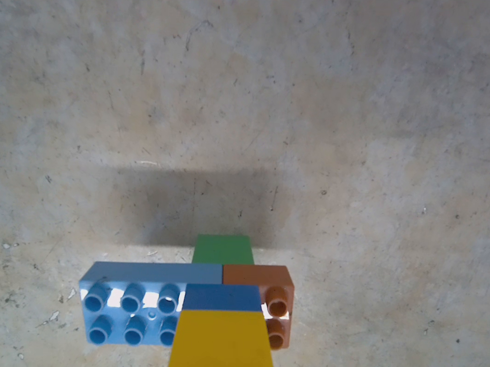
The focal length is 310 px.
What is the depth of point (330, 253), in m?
0.194
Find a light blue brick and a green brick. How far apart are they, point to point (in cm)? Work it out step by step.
Light blue brick: pixel (131, 322), depth ≈ 14.0 cm
Green brick: pixel (217, 249), depth ≈ 17.4 cm
Offset in the image plane ≈ 4.7 cm
Depth offset = 17.4 − 14.0 = 3.4 cm
Distance = √(offset in the image plane² + depth offset²) = √(4.7² + 3.4²) = 5.8 cm
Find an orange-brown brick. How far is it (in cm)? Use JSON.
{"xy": [269, 278], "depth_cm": 14.4}
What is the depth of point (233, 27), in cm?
15.7
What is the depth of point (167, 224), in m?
0.190
